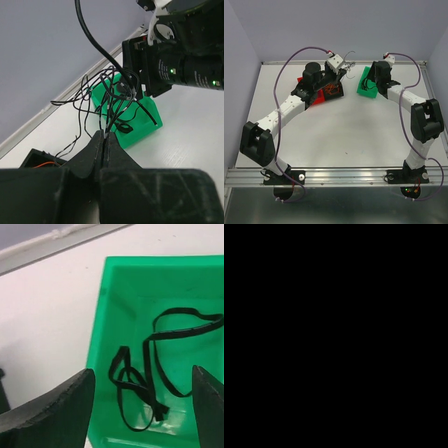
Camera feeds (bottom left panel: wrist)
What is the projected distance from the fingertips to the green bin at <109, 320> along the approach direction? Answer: 3.7 inches
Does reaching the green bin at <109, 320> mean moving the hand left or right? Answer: Left
